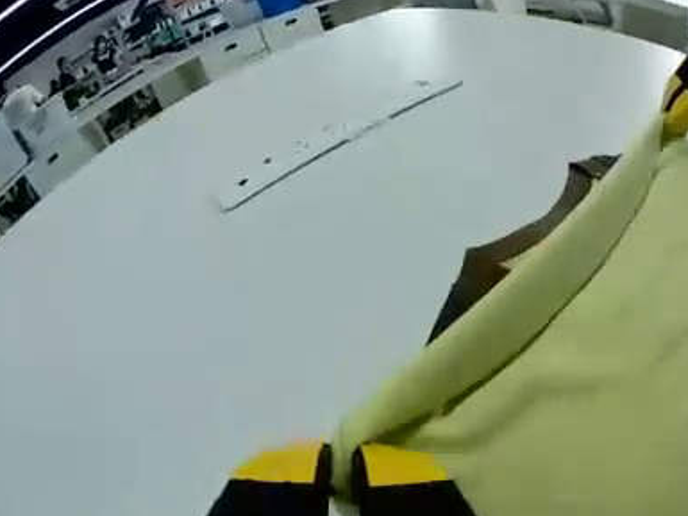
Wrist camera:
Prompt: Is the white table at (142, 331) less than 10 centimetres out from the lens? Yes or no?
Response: No

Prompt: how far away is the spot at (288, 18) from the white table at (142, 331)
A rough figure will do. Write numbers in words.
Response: Two hundred thirty-three centimetres

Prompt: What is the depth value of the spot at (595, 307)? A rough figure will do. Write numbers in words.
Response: Fourteen centimetres

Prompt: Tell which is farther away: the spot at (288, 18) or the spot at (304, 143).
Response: The spot at (288, 18)

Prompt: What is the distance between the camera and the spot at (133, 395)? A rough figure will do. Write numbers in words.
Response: Nineteen centimetres

